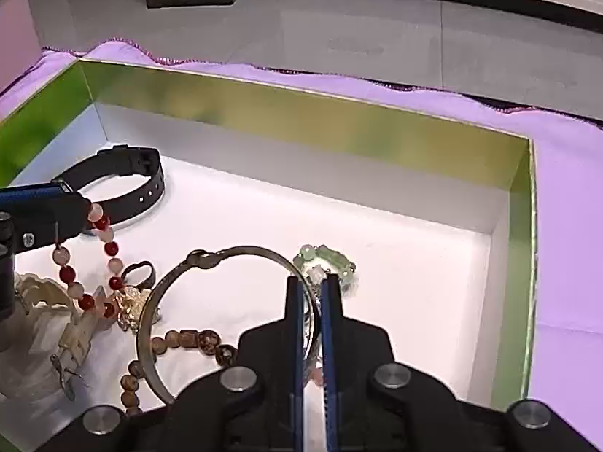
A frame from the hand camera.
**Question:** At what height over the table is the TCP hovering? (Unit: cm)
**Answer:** About 8.2 centimetres.

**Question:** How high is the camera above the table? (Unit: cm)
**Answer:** About 19.8 centimetres.

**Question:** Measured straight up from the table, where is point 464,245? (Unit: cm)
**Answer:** About 0.0 centimetres.

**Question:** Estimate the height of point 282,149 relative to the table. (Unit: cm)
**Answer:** About 3.2 centimetres.

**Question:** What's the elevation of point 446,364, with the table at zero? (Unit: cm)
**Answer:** About 0.0 centimetres.

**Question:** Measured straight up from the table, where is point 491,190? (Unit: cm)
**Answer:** About 3.7 centimetres.

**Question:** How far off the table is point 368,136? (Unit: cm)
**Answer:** About 5.4 centimetres.

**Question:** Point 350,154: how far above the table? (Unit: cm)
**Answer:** About 3.9 centimetres.

